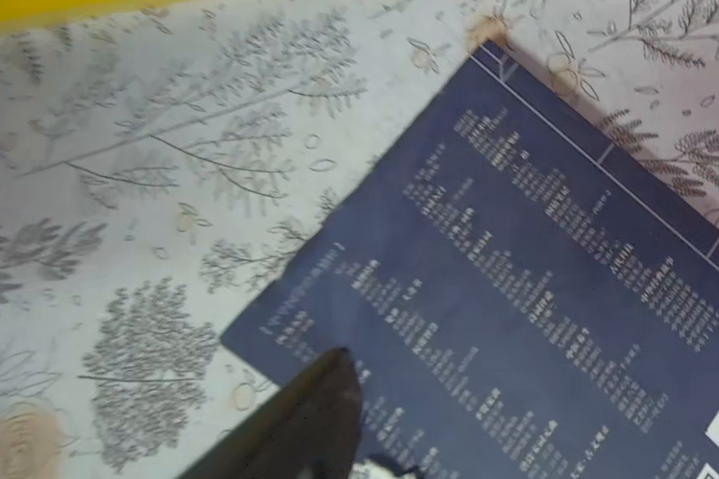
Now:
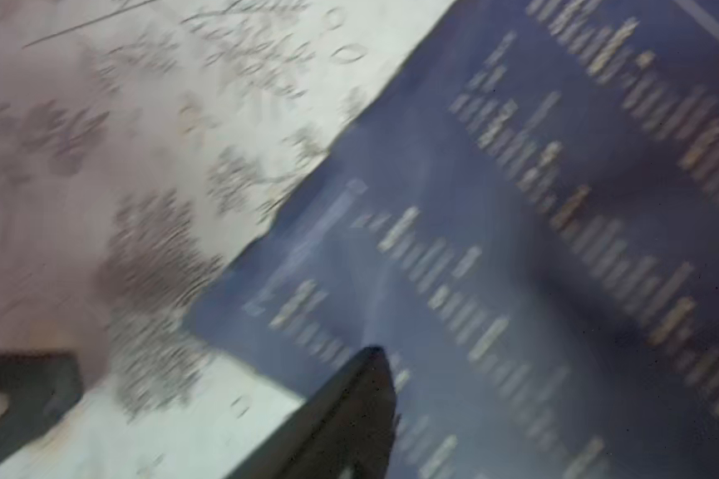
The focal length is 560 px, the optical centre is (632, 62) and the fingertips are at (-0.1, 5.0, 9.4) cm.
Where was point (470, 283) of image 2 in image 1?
[414, 303]
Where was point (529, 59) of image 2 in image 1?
[454, 159]
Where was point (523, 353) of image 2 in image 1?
[448, 343]
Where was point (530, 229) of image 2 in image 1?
[455, 262]
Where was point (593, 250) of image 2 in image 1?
[493, 271]
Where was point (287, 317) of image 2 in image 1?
[287, 336]
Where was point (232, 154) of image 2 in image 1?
[224, 243]
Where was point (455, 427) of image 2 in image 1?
[402, 400]
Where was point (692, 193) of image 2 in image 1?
[552, 230]
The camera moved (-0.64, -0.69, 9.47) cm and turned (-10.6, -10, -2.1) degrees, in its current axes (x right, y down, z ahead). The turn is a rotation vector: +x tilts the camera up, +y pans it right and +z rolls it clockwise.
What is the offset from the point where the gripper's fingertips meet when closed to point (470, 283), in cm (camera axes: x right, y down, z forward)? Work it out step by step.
In image 1: (414, 303)
Lens distortion: small, but non-square pixels can throw off triangulation
Depth by eye ≈ 12.1 cm
Right of the camera ≈ -3.5 cm
Down from the camera ≈ 4.5 cm
From the fingertips = (right, down, depth) − fingertips = (-3.5, 4.5, 12.1) − (-0.1, 5.0, 9.4) = (-3.4, -0.5, 2.7) cm
If I closed now, would that point be between the fingertips? no
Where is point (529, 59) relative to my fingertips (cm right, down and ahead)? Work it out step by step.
In image 1: (454, 159)
Lens distortion: small
With the camera's turn undone = (454, 159) rotated by (10.6, 10, 2.1) degrees = (557, 48)
Shift in x = 557 − 529 = 28 px
Pixels from centre = 557 − 632 = -75 px
Depth = (focal length × move right − pixels from centre × move ahead) ÷ shift = (560 × (-0.64) − (-75) × 9.47) ÷ 28 = (-358.4 − (-710.25)) ÷ 28 = 351.85 ÷ 28 = 12.6 cm
Right of the camera = (x − centre x) × depth ÷ focal length = (529 − 632) × 12.6 ÷ 560 = -2.3 cm
Down from the camera = (y − centre y) × depth ÷ focal length = (59 − 62) × 12.6 ÷ 560 = -0.1 cm
From the fingertips = (right, down, depth) − fingertips = (-2.3, -0.1, 12.6) − (-0.1, 5.0, 9.4) = (-2.2, -5.1, 3.2) cm
If I closed now, would that point be between the fingertips? no
